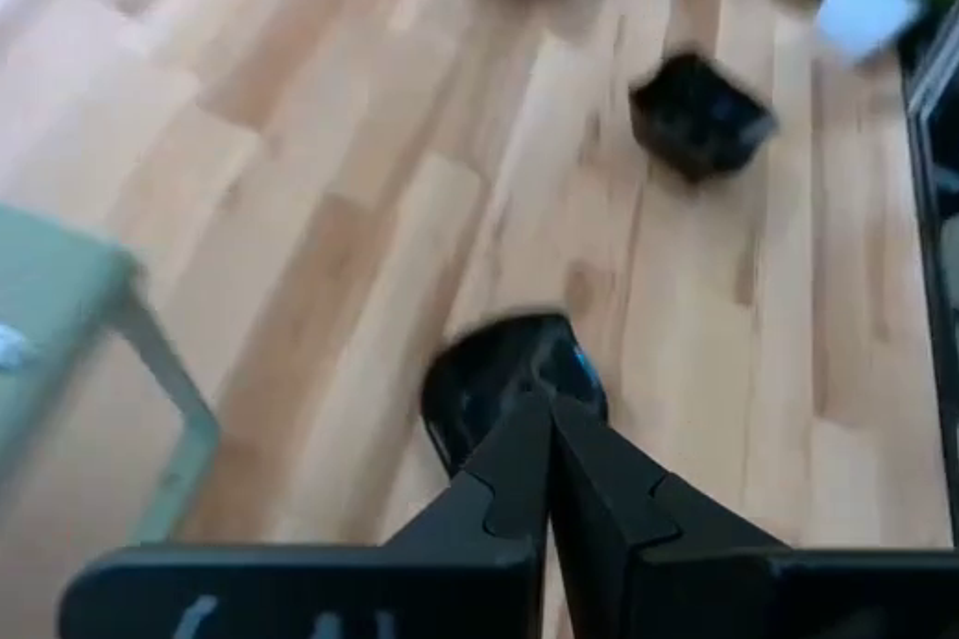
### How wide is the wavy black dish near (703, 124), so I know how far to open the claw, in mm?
83 millimeters

